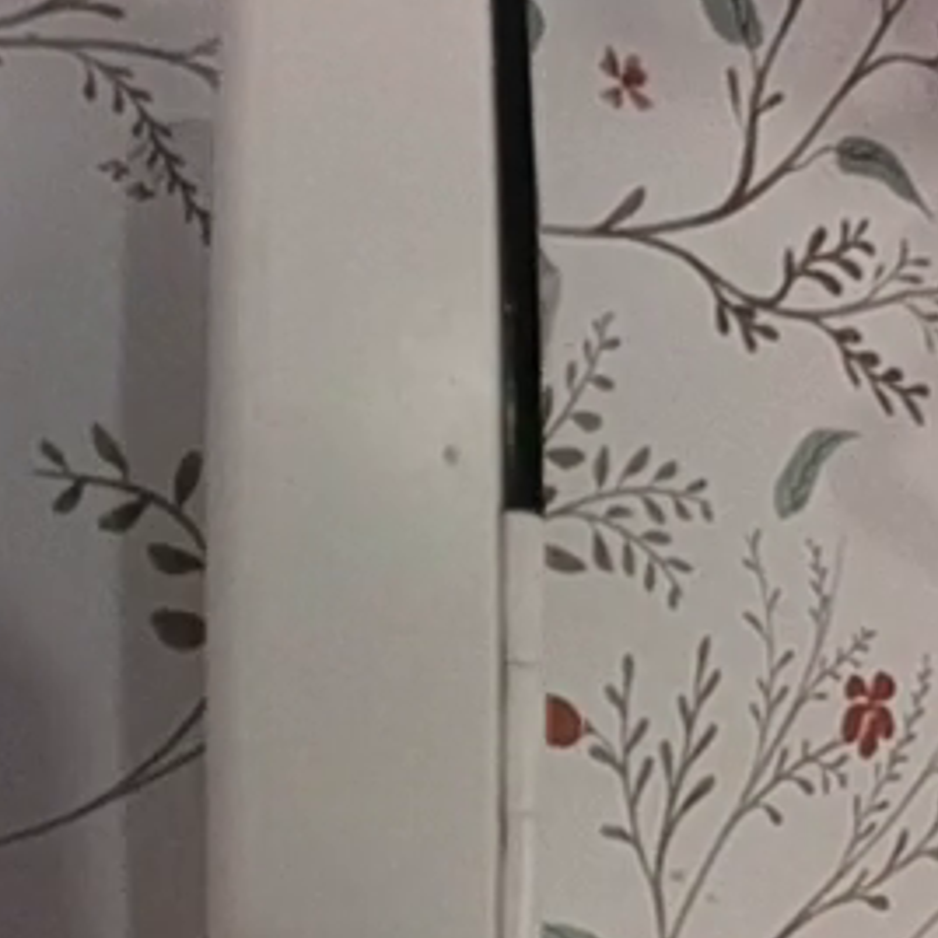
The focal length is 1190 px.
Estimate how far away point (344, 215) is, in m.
0.08
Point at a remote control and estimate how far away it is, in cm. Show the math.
Location: (362, 547)
Endpoints: (208, 617), (540, 617)
Span in pixels = 540 − 208 = 332 px
Real span ≈ 2.3 cm
Distance = focal length × real span / span in pixels = 1190 × 2.3 / 332 = 8.2 cm
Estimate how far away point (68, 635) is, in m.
0.12
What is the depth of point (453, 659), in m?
0.08
